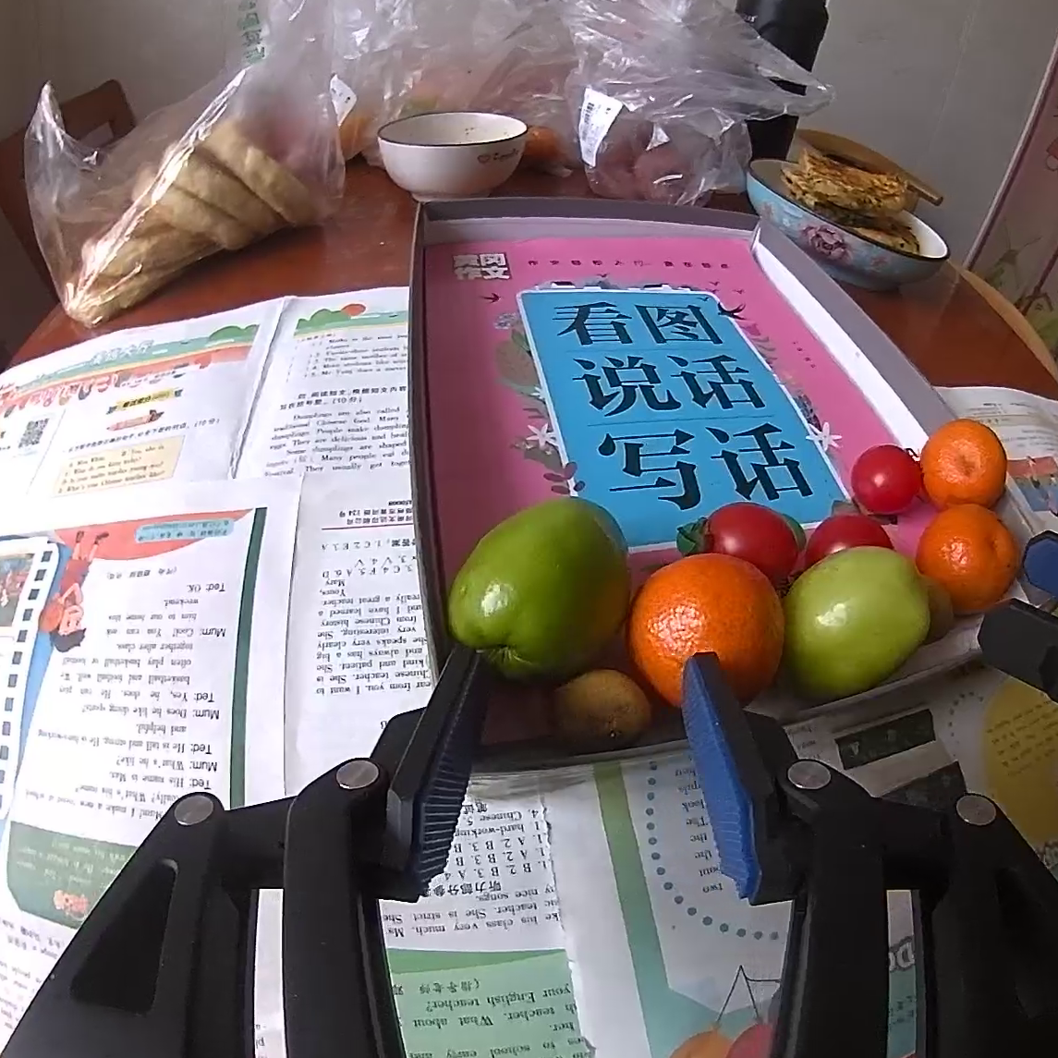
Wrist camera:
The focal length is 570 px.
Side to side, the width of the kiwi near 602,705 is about 1.0 inches.
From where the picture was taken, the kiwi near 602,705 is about 5.2 inches away.
